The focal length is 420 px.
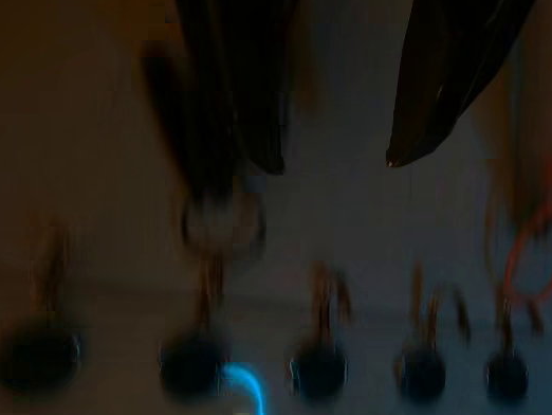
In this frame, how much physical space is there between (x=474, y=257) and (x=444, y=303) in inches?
0.90

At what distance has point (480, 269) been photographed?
0.538ft

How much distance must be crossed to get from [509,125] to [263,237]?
11.6cm

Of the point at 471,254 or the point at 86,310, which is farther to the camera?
the point at 471,254

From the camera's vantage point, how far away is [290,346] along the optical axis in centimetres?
13.9

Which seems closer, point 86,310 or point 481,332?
point 86,310

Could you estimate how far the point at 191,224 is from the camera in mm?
129

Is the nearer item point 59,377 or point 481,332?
point 59,377

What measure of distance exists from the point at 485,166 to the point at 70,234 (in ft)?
0.503

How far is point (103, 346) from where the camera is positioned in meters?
0.123

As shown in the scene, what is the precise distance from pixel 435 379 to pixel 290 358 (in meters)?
0.060

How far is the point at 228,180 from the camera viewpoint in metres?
0.131

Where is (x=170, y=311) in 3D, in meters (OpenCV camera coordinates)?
(-0.032, 0.032, 0.128)

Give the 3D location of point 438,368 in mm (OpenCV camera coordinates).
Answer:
(62, 62, 155)

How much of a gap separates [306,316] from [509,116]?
119 millimetres

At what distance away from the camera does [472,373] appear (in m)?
0.159

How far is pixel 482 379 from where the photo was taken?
0.160m

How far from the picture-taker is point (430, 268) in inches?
6.20

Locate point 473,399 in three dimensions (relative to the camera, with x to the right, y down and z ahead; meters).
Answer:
(0.078, 0.076, 0.158)

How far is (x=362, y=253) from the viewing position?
14.8cm

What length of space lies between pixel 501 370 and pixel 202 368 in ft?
0.394
